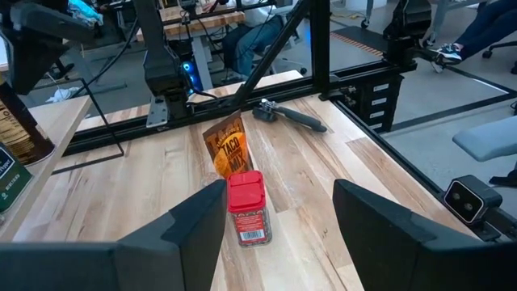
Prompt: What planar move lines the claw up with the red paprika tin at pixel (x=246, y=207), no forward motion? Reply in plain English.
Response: Shift it 27 mm to the left and 118 mm down.

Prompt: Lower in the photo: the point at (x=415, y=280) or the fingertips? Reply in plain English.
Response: The point at (x=415, y=280) is lower in the photo.

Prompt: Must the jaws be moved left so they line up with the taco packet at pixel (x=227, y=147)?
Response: yes

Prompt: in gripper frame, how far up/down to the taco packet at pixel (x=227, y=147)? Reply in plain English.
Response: In the gripper's own frame, the vertical correction needed to align with the taco packet at pixel (x=227, y=147) is 77 mm down.

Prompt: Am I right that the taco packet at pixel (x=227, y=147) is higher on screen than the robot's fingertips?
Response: Yes.

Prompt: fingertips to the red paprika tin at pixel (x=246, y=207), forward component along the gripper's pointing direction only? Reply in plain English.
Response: 172 mm along the approach axis.

